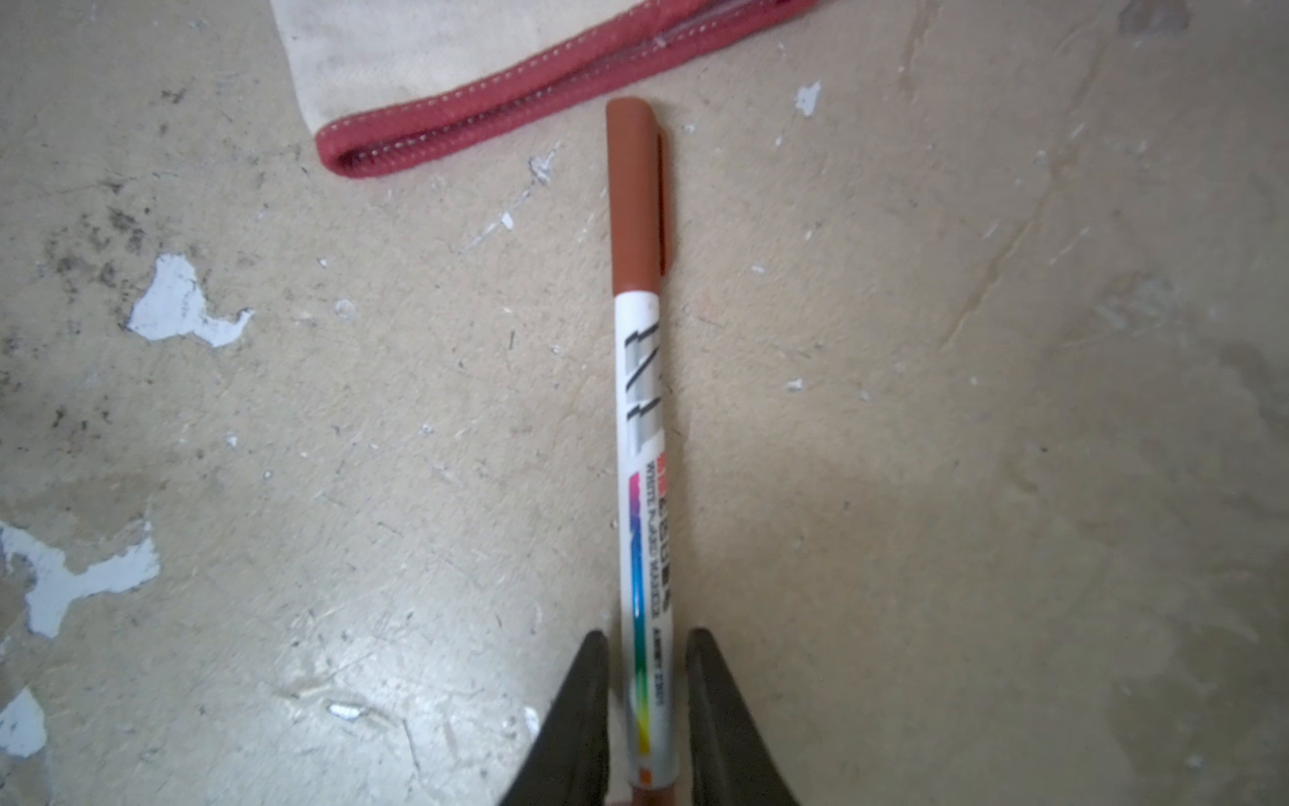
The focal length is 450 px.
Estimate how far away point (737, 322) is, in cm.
10.6
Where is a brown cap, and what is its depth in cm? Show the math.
Position in the image: (638, 141)
Endpoints: (636, 98), (642, 289)
Size in the image = sqrt((642 - 636)**2 + (289 - 98)**2) = 191 px
Actual size ~ 4.0 cm
Depth = focal length * actual size / size in the image = 450 * 4.0 / 191 = 9.4 cm
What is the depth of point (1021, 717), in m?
0.095
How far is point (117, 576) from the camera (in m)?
0.106
